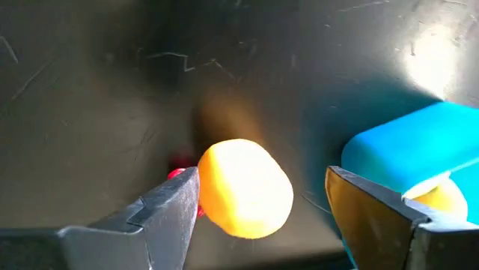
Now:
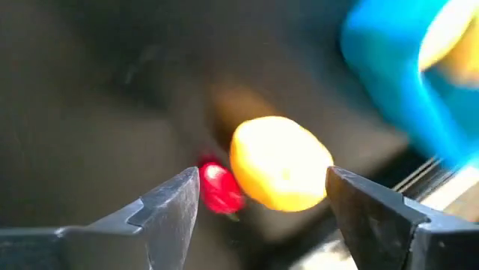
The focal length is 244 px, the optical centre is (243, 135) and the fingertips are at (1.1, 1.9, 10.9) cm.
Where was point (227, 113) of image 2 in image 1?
[213, 124]
